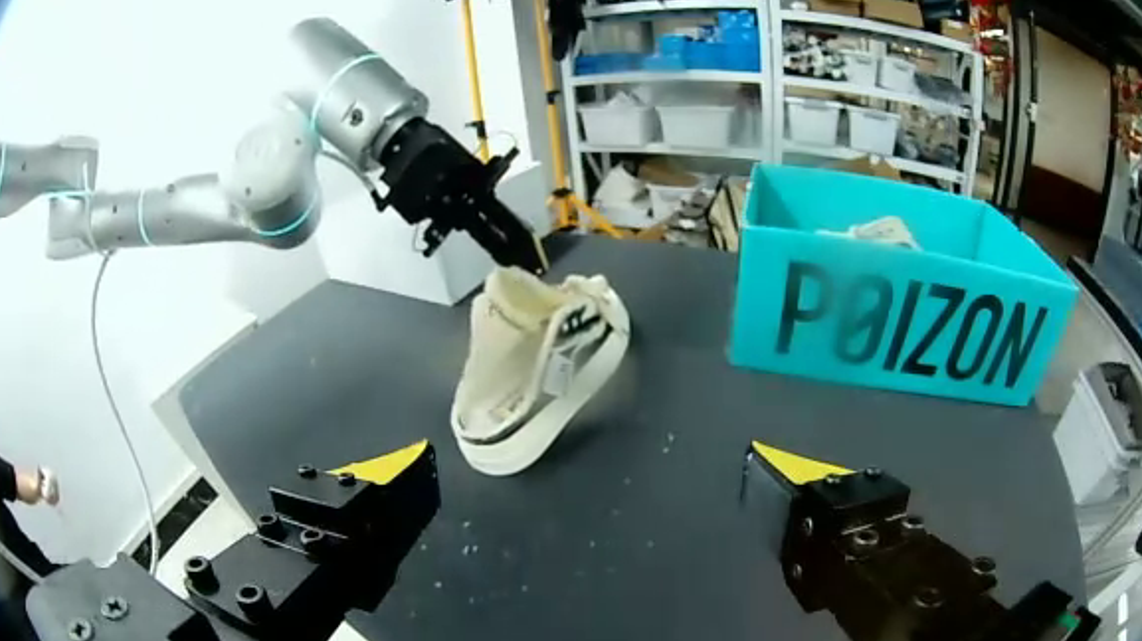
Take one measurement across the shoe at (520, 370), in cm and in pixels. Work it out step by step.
Actual span ≈ 13.0 cm
Endpoints: (467, 360), (599, 385)
Apparent span = √((599 − 467)² + (385 − 360)²) = 134 px
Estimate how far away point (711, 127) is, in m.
2.042
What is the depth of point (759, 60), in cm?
175.5
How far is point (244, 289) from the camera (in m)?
1.163
